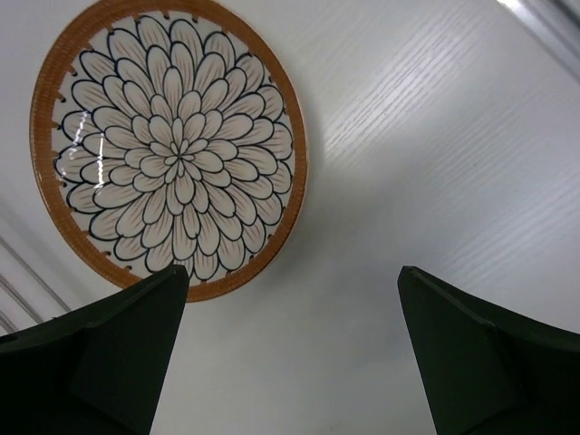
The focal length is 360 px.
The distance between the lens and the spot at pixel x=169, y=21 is nine inches.
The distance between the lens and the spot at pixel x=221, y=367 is twelve inches.
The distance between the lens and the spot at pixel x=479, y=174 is nine inches.
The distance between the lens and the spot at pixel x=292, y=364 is eleven inches.
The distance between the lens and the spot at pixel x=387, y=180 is nine inches.
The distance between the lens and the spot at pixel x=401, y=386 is eleven inches.
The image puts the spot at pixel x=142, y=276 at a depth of ten inches.
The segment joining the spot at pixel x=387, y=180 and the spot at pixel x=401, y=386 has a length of six inches.
